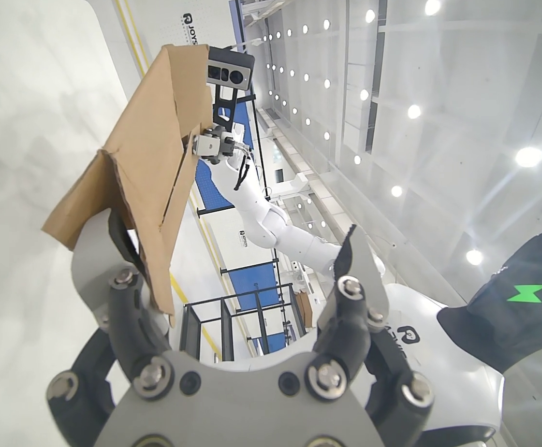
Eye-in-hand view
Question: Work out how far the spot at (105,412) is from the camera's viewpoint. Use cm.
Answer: Its depth is about 6.1cm.

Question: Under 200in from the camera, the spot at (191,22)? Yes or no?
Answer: yes

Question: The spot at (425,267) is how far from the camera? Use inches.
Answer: I'd estimate 163.7in.

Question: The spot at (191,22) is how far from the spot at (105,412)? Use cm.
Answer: Somewhere around 312.2cm.

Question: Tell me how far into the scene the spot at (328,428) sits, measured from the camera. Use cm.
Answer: Somewhere near 5.2cm.

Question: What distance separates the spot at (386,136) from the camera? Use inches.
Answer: Close to 167.6in.

